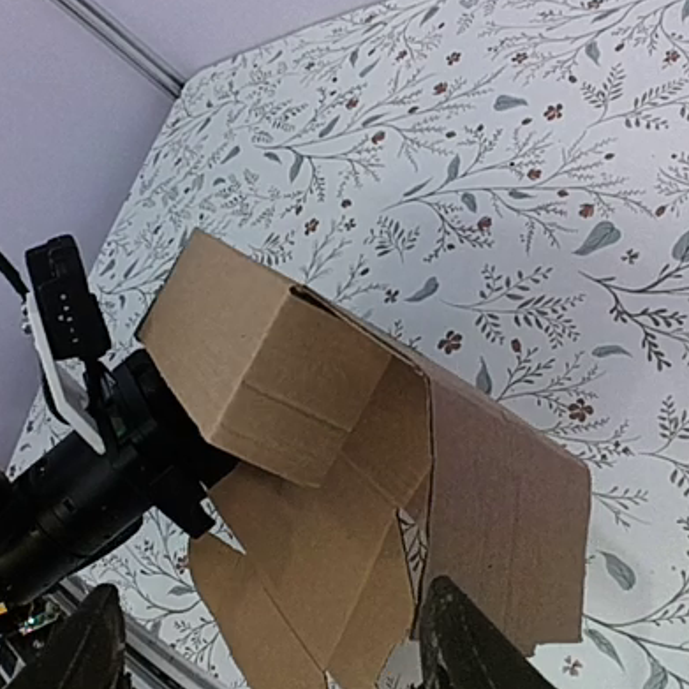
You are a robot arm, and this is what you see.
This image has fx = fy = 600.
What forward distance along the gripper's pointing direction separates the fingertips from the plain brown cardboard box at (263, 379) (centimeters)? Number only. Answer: 9.8
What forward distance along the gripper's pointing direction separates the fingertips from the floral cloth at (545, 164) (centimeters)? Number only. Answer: 34.0
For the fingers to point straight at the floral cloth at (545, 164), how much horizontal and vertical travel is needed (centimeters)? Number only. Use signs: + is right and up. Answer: (+20.6, +1.1)
